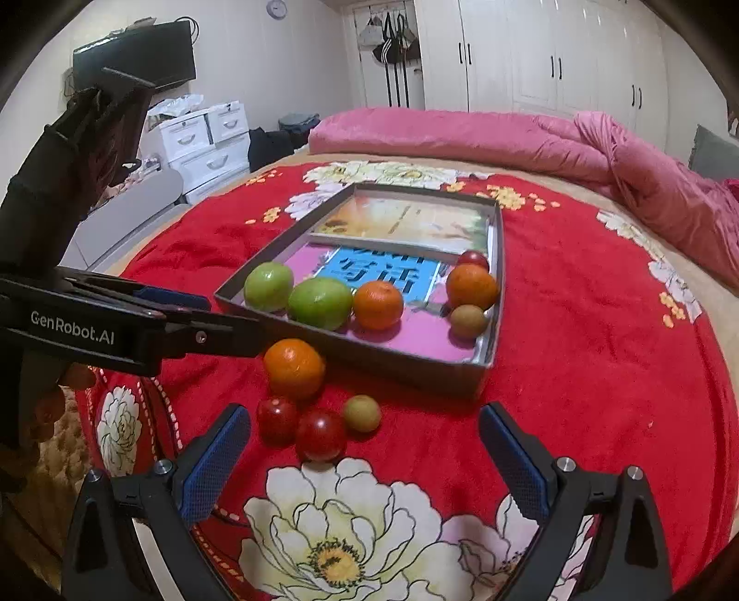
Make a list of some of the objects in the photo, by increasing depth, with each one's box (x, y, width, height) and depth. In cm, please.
1. red tomato: [296, 408, 50, 54]; 14.8 cm
2. red tomato: [257, 398, 42, 49]; 15.8 cm
3. green fruit: [343, 395, 39, 38]; 16.1 cm
4. orange fruit: [264, 339, 62, 62]; 17.0 cm
5. small brown fruit: [449, 305, 40, 34]; 19.2 cm
6. green fruit: [288, 277, 65, 54]; 19.6 cm
7. orange fruit: [353, 281, 51, 50]; 20.1 cm
8. orange fruit: [446, 264, 54, 47]; 20.1 cm
9. green fruit: [244, 262, 50, 51]; 21.9 cm
10. red tomato: [457, 251, 33, 22]; 24.4 cm
11. white chest of drawers: [140, 101, 110, 94]; 109.6 cm

